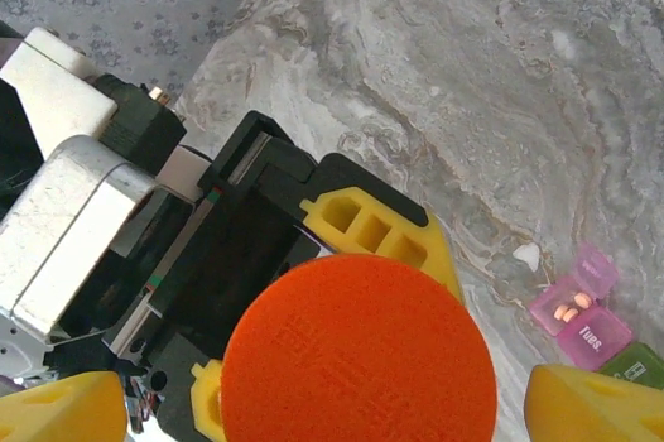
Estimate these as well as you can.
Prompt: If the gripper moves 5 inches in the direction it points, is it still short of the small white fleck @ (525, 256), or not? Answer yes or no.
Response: Yes.

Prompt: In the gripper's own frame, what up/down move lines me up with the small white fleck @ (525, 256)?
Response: Down 5.0 inches.

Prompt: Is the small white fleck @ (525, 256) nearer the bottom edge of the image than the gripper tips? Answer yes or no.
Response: No.

